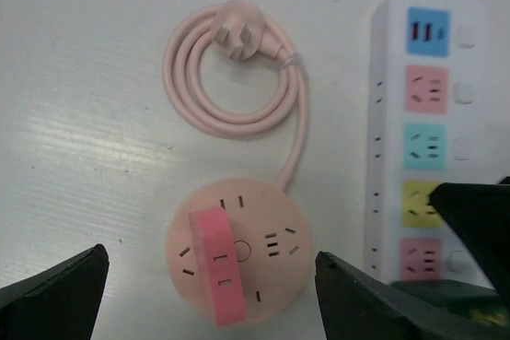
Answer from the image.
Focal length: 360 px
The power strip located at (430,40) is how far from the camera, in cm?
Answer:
26.1 cm or so.
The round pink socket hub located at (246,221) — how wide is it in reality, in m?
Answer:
Around 0.101 m across.
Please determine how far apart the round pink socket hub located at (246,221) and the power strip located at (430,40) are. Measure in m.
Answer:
Best guess: 0.190 m.
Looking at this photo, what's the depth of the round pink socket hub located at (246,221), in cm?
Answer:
Maybe 24.5 cm.
